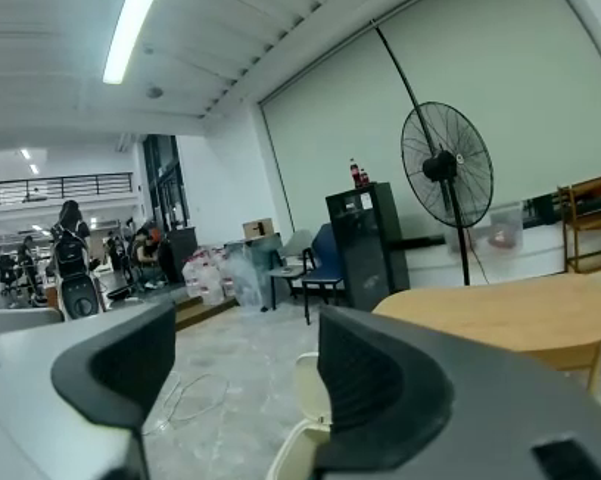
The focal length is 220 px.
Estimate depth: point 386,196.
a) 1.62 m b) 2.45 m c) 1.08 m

a

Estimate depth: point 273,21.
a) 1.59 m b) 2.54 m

a

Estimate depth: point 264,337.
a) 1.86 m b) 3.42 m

a

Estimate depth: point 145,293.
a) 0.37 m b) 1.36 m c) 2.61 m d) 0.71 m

c

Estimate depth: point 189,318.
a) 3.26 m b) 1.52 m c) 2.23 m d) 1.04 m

c

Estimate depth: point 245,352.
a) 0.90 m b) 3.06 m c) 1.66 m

c

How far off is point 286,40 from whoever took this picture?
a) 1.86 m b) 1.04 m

a

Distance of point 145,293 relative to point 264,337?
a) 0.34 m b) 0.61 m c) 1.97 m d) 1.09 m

c

